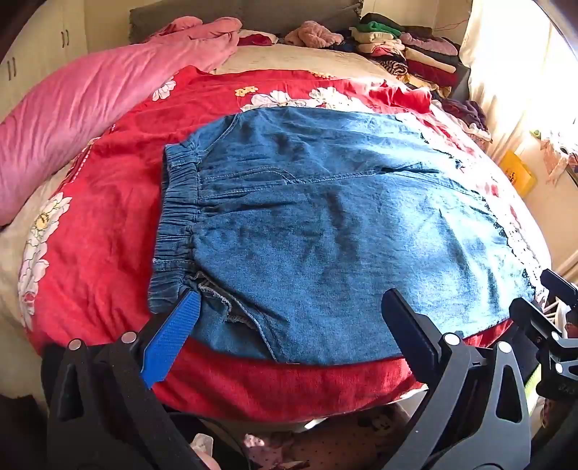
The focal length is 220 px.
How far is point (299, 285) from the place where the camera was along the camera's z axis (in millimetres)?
170

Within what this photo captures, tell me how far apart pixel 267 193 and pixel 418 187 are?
0.196 metres

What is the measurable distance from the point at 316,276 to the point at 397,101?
581 millimetres

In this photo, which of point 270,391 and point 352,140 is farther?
point 352,140

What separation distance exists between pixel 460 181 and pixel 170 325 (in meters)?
0.419

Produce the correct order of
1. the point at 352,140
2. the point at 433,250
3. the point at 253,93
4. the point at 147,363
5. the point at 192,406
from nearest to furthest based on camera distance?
the point at 147,363 → the point at 192,406 → the point at 433,250 → the point at 352,140 → the point at 253,93

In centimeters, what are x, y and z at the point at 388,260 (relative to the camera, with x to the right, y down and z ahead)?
(9.4, 2.8, 19.2)

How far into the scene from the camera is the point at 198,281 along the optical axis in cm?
15.5

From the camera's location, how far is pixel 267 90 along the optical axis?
383mm

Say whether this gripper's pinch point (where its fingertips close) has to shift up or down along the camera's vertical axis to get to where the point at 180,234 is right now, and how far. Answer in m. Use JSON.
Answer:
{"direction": "up", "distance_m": 0.032}

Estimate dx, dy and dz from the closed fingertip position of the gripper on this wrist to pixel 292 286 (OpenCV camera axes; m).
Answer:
(0.003, 0.008, 0.037)

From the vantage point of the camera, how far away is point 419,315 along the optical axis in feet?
0.260

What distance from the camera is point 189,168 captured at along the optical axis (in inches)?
9.14

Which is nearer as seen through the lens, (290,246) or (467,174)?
(290,246)

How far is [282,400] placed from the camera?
0.478 ft

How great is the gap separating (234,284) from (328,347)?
8.3 centimetres

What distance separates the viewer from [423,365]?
61 mm

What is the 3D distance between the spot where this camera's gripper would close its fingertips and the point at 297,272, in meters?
0.047

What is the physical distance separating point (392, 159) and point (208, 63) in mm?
762

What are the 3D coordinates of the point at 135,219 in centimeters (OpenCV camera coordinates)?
(-16.3, -1.2, 19.7)

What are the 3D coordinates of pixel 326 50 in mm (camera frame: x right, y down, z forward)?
(272, -1267, 1173)

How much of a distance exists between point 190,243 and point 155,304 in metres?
0.059

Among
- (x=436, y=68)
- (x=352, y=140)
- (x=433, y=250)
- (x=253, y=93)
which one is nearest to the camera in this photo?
(x=433, y=250)

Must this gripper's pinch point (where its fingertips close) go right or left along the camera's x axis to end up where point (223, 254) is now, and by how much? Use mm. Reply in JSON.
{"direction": "left", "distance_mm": 51}

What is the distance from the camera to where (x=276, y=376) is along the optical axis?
145 millimetres

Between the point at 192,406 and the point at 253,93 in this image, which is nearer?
the point at 192,406

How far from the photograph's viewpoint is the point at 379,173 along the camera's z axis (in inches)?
10.30
